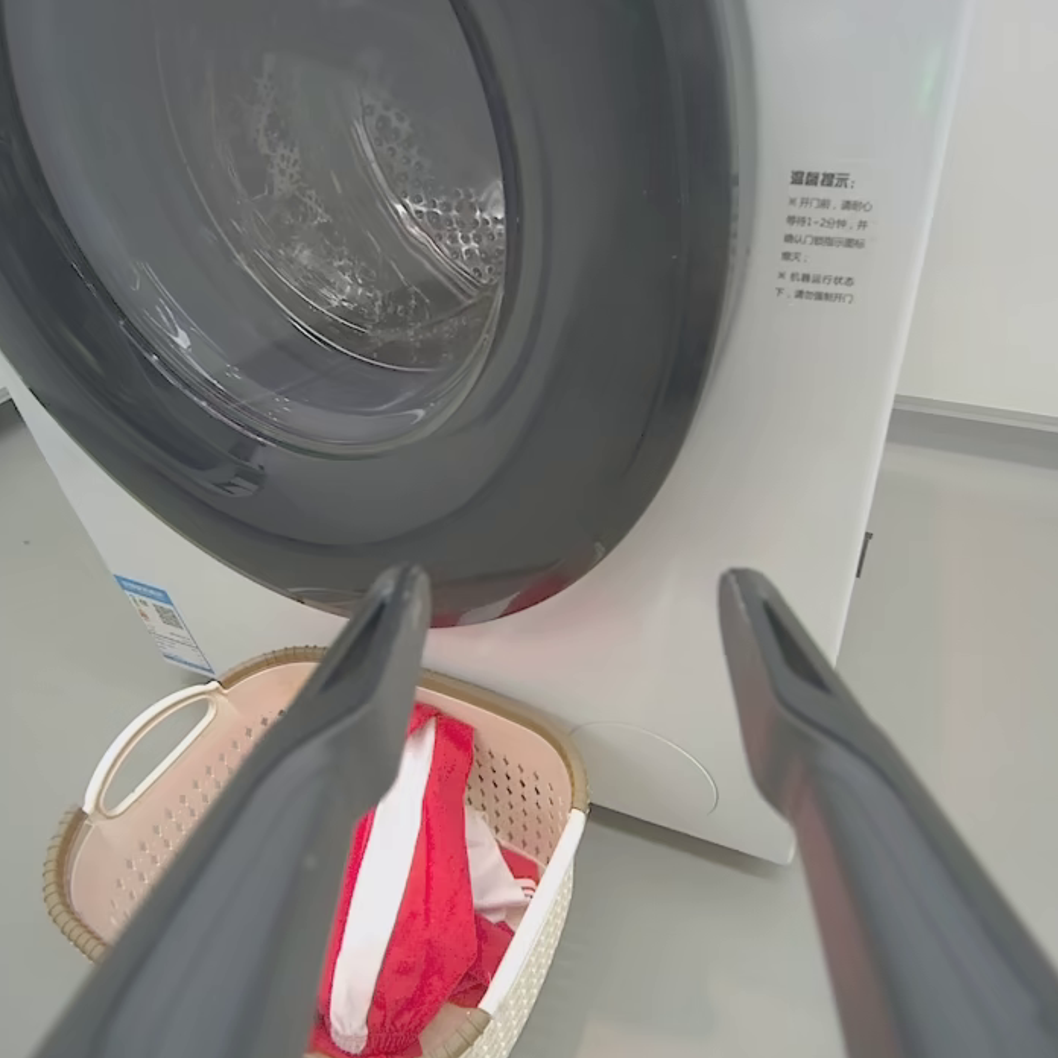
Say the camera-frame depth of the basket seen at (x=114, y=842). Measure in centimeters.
46.0 centimeters.
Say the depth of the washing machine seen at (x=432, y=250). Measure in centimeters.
37.5 centimeters.
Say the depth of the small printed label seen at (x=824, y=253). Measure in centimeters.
27.1 centimeters.
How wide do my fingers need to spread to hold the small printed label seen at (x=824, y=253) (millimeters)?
33 millimeters.
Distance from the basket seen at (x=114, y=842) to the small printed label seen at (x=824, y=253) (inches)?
19.8 inches.
